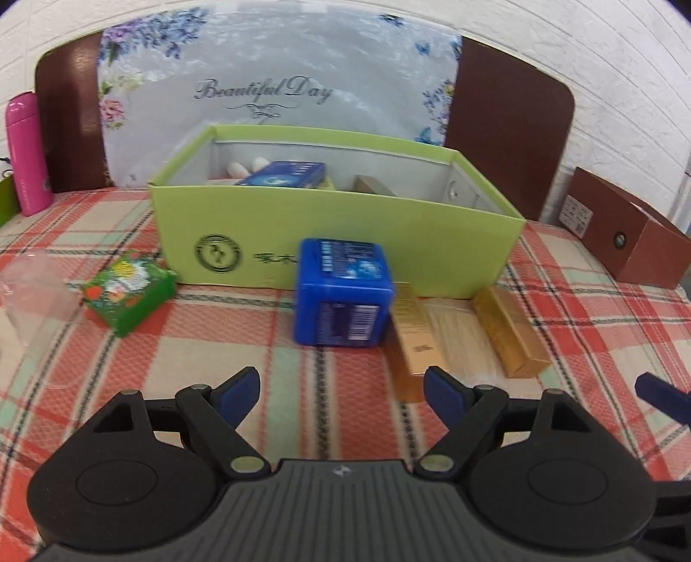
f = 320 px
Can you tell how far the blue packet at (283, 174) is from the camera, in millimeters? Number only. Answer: 268
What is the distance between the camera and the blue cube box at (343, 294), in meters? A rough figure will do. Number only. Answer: 0.18
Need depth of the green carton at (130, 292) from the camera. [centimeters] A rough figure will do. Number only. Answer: 20
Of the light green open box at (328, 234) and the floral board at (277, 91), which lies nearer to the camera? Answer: light green open box
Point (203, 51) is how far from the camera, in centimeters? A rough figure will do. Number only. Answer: 29
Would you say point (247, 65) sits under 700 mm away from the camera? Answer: Yes.
